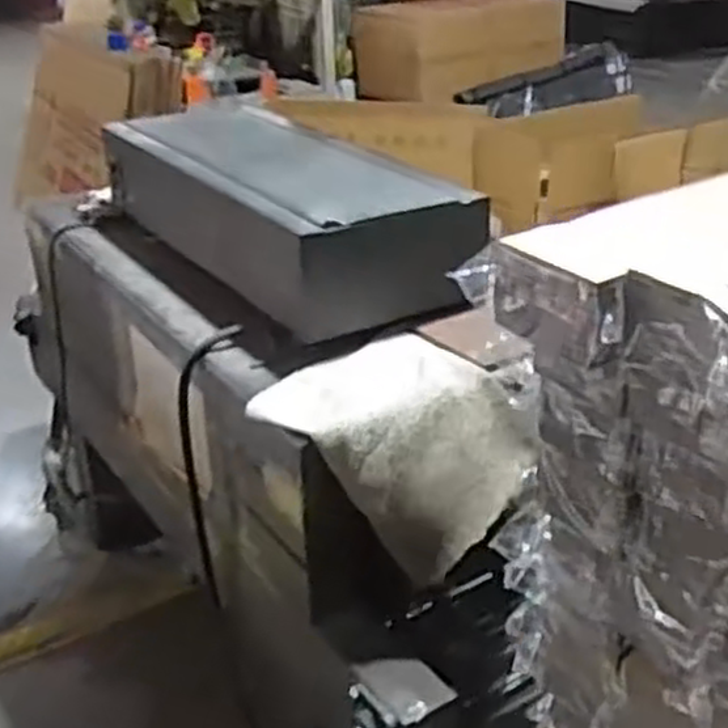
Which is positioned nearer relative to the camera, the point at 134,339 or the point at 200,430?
the point at 200,430

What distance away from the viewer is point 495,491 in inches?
48.44

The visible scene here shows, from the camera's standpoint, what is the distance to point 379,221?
1349 millimetres

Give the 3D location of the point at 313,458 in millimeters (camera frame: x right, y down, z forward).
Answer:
(-59, 115, 1187)

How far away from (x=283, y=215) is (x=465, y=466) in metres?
0.431

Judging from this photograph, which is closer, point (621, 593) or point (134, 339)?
point (621, 593)

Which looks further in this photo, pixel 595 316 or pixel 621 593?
pixel 621 593

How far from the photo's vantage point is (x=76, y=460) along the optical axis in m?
2.220

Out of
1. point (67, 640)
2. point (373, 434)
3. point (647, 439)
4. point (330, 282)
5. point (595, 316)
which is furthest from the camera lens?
point (67, 640)

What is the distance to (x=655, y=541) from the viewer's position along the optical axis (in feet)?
2.240

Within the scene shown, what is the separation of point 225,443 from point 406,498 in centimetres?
35.6

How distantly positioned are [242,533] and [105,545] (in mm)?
997

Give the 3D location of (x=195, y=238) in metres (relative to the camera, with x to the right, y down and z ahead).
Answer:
(-0.259, -0.197, 1.531)

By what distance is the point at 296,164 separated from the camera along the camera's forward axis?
5.227 feet

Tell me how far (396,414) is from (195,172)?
53.0 cm

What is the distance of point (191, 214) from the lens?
151.9 cm

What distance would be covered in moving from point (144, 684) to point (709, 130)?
5.202 feet

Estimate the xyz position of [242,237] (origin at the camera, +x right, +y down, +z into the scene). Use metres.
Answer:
(-0.167, -0.179, 1.365)

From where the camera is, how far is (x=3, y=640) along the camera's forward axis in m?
2.202

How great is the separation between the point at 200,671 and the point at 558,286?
1.474m

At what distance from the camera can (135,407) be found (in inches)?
68.76

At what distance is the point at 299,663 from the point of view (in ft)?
5.862

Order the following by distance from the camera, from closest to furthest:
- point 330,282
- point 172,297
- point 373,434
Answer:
point 373,434
point 330,282
point 172,297
